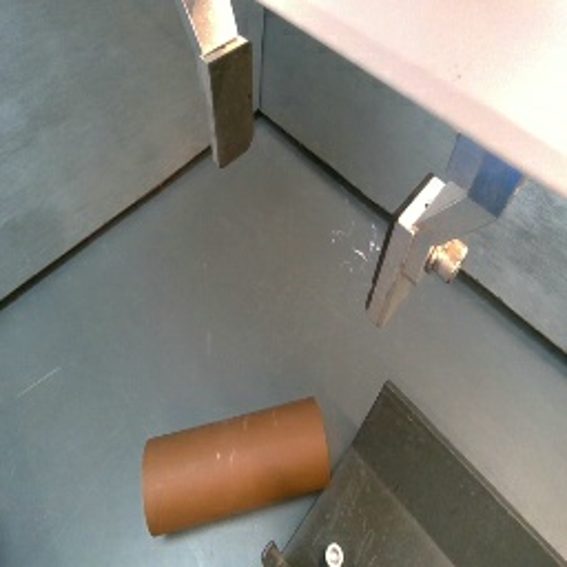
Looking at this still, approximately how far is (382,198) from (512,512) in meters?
0.20

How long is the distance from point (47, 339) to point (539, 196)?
15.02 inches

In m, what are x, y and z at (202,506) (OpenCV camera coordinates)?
(-0.039, 0.088, 0.183)

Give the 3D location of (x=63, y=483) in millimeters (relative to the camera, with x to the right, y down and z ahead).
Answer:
(-136, 94, 218)

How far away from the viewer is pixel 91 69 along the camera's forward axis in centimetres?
29.8

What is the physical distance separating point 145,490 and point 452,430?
19.5cm

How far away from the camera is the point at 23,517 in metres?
0.21

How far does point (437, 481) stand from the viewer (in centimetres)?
19.4

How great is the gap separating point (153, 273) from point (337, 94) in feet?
0.71

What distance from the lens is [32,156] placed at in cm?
27.9

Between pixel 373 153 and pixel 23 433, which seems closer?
pixel 23 433

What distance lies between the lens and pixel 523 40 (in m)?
0.06

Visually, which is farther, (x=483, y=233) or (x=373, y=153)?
(x=373, y=153)

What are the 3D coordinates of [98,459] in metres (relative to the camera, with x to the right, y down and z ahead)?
(-0.116, 0.085, 0.224)

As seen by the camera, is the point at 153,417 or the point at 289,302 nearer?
the point at 153,417

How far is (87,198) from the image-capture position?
302 millimetres

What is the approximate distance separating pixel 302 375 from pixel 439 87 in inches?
7.89

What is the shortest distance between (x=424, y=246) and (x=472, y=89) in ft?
0.17

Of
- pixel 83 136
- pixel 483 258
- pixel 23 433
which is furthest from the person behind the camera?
pixel 83 136

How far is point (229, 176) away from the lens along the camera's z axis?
350mm

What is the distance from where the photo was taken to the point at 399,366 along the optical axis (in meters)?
0.25

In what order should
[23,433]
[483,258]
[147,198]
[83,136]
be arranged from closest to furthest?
[23,433] < [483,258] < [83,136] < [147,198]

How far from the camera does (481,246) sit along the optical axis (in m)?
0.28
